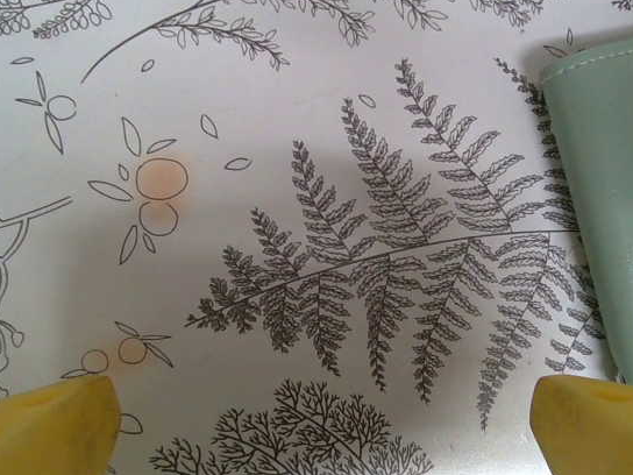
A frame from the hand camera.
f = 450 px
### Depth to the spot at (346, 406), please. Roughly is fine. Tell me briefly.
From the lens, the spot at (346, 406) is about 0.12 meters away.

### How far is the spot at (249, 375) to the spot at (6, 99)? Roughly is fine. Tell me briefly.
Measured in 3D, the distance from the spot at (249, 375) to the spot at (6, 99) is 0.09 meters.

### How distant is the spot at (346, 406) from the spot at (441, 249)? Roughly is fine. Tell me briefly.
The straight-line distance between the spot at (441, 249) and the spot at (346, 406) is 0.05 meters.

### Would the spot at (314, 210) be more than 0.05 meters from the camera in this shot? (yes/no)
Yes.

